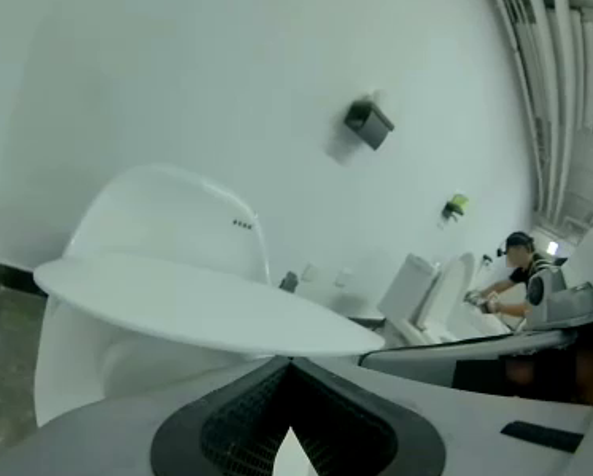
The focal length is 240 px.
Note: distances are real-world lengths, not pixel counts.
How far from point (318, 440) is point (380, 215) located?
4.211ft

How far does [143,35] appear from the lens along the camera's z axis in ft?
1.546

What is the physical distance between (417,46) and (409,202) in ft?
2.726

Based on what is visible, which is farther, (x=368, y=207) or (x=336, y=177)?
(x=368, y=207)

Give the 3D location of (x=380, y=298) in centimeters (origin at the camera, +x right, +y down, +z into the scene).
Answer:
(61.0, 43.5, 166.4)

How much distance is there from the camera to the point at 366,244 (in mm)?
1306

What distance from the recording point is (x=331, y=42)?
73.5 centimetres

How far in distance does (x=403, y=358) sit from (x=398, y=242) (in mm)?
1474

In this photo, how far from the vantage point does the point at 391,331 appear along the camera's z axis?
3.947 feet

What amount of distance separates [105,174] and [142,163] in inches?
4.59

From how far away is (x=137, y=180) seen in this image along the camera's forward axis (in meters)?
0.390

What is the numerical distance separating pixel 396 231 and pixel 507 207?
2.364 meters

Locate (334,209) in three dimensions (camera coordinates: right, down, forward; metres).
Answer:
(0.174, -0.130, 1.082)

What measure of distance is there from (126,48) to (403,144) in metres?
1.192

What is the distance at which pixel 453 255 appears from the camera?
81.76 inches

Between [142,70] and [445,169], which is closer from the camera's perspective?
[142,70]

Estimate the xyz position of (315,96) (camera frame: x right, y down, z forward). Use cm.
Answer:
(7.3, -51.7, 80.6)

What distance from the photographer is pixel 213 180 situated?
76.3 cm

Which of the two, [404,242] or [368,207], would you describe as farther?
[404,242]

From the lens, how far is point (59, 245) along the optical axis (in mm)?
576

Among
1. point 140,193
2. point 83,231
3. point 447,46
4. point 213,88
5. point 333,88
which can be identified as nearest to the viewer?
point 83,231

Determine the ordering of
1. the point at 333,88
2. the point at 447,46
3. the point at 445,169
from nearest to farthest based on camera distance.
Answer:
the point at 333,88 → the point at 447,46 → the point at 445,169

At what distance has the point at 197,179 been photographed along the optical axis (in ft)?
1.539
